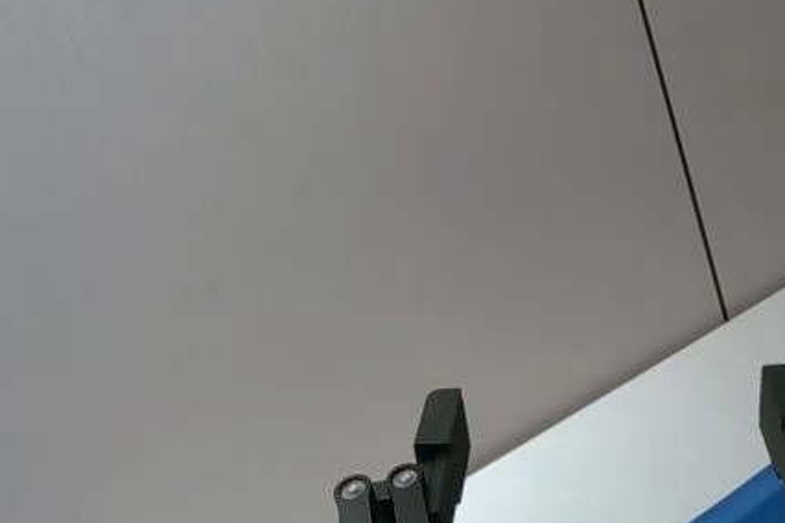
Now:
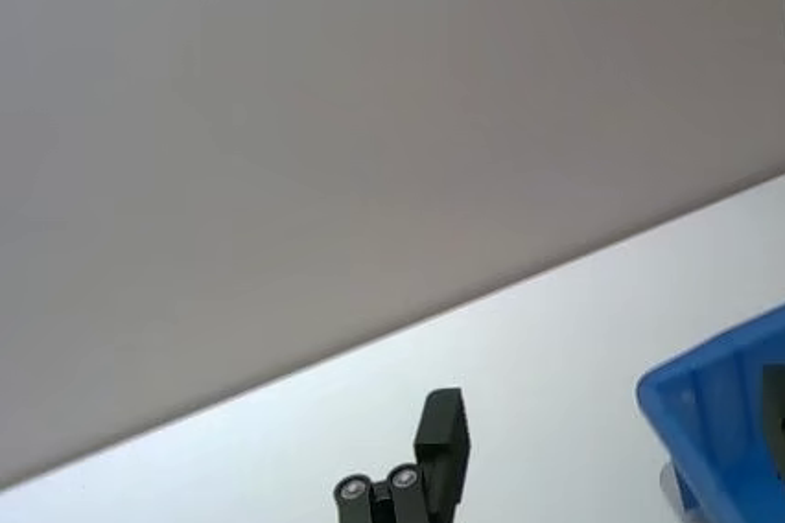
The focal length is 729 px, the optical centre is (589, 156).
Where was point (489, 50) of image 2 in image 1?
[382, 260]
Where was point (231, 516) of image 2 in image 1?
out of view
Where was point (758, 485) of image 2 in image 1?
out of view
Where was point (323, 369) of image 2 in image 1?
out of view
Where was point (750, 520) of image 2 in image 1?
out of view
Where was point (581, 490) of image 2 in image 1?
out of view
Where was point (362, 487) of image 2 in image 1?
on the gripper
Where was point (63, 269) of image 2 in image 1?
out of view
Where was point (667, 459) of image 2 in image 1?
out of view
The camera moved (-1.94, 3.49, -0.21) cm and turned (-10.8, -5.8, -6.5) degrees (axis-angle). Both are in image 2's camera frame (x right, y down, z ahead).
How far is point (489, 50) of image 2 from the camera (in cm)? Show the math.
Same point in image 1: (382, 260)
Lens distortion: small
With the camera's turn undone = (382, 260) rotated by (10.8, 5.8, 6.5) degrees = (458, 102)
Parallax in y = 102 - 50 = 52 px
Pixels from centre = 102 - 156 = -54 px
Depth = (focal length × move down - pixels from centre × move ahead) / parallax = (729 × 3.49 - (-54) × (-0.21)) / 52 = (2544.21 - 11.34) / 52 = 2532.87 / 52 = 48.7 cm
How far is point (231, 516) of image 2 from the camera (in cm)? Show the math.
Same point in image 1: out of view, so can't triangulate
Depth by eye ≈ 38.6 cm
